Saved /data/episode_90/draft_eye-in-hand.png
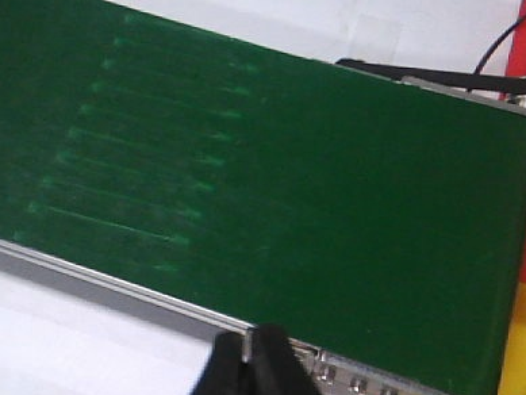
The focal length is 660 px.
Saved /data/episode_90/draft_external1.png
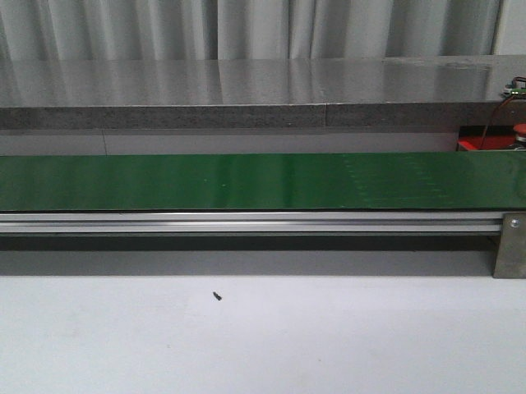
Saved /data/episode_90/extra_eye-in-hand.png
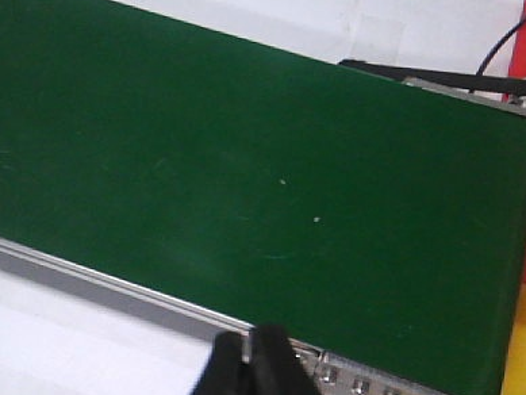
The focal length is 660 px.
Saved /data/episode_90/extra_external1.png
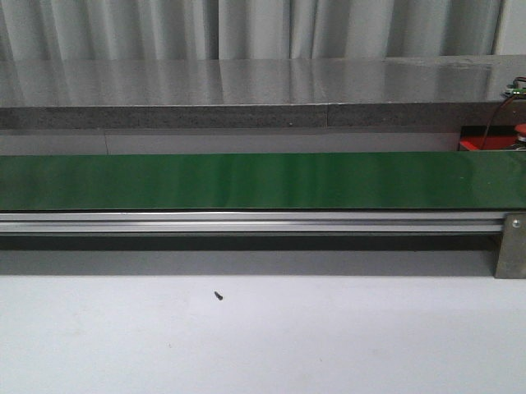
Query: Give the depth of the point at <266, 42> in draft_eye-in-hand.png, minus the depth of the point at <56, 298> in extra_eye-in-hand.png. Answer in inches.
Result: 3.1 inches.
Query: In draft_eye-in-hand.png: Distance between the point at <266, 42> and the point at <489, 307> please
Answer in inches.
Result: 9.2 inches.
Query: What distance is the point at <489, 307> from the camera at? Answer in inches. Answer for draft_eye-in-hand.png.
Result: 12.0 inches.
